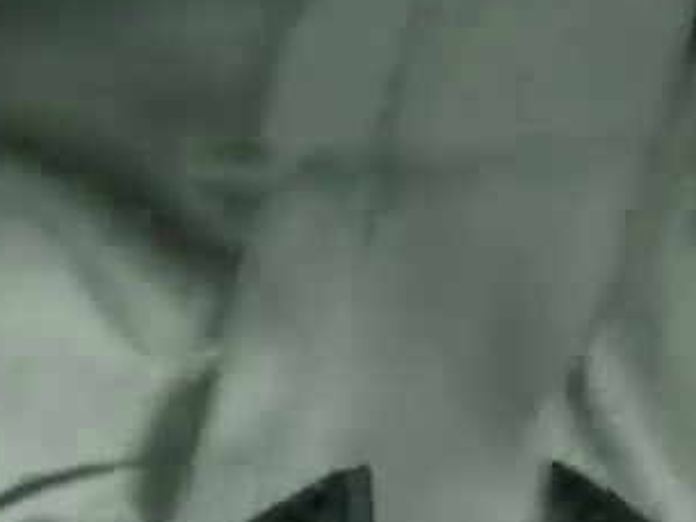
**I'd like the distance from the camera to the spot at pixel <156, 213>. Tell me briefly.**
The camera is 16.4 cm from the spot at pixel <156, 213>.

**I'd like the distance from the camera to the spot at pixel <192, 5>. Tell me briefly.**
The camera is 15.3 cm from the spot at pixel <192, 5>.

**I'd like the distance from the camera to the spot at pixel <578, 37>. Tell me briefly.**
The camera is 14.2 cm from the spot at pixel <578, 37>.

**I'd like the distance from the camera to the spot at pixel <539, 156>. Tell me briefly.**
The camera is 14.7 cm from the spot at pixel <539, 156>.

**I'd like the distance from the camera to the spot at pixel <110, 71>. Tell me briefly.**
The camera is 15.7 cm from the spot at pixel <110, 71>.

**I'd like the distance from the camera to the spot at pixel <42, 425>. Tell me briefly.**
The camera is 16.7 cm from the spot at pixel <42, 425>.

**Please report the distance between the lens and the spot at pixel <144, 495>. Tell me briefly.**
It's roughly 17.0 cm from the lens.

